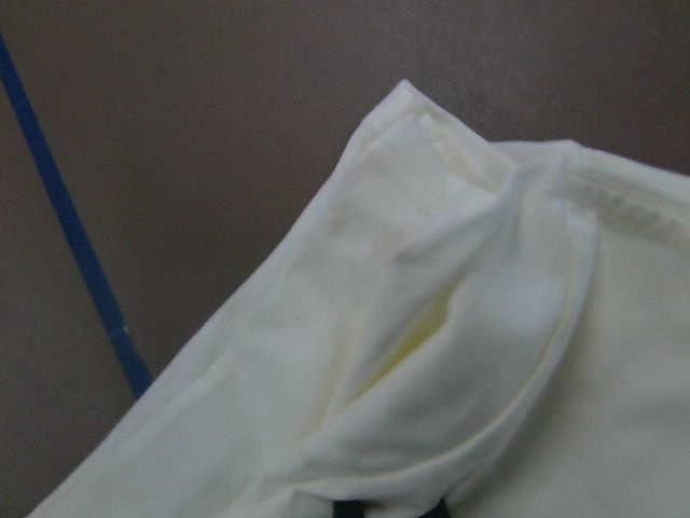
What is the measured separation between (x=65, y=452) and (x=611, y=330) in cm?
21.5

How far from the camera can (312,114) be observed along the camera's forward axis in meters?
0.204

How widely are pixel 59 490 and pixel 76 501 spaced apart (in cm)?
1.6

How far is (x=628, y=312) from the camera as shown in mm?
147

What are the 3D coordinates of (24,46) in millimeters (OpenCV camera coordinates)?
(-174, -114, 268)

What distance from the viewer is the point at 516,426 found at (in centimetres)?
14.4

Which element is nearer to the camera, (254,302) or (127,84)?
(254,302)

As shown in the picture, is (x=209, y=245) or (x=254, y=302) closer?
(x=254, y=302)

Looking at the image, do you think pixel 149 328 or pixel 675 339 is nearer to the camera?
pixel 675 339

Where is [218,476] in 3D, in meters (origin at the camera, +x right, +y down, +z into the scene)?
(-0.043, 0.073, 0.166)

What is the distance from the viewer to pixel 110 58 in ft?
0.807

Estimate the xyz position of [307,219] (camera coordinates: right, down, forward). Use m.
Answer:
(-0.014, -0.014, 0.182)

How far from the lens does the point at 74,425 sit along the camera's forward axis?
0.691 feet

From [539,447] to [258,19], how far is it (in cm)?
20.3

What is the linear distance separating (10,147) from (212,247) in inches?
5.47

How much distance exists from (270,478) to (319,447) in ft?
0.070

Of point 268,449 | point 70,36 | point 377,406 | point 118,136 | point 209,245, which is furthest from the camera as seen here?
point 70,36

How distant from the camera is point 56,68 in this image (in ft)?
0.842

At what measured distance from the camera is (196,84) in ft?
0.741

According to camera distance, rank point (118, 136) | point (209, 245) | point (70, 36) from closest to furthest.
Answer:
1. point (209, 245)
2. point (118, 136)
3. point (70, 36)

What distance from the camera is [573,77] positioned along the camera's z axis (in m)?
0.174

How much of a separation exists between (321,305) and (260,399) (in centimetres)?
3.7

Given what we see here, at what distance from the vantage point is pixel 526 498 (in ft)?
0.473
